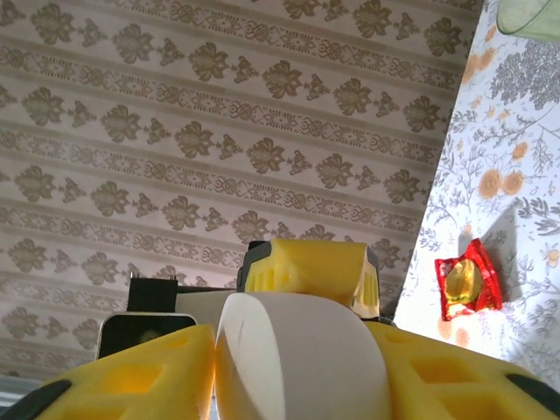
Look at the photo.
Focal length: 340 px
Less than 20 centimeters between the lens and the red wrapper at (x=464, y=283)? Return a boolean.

False

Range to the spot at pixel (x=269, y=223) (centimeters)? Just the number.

67.0

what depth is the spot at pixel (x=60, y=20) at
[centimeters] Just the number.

59.1

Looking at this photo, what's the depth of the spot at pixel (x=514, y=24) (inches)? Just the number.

12.8

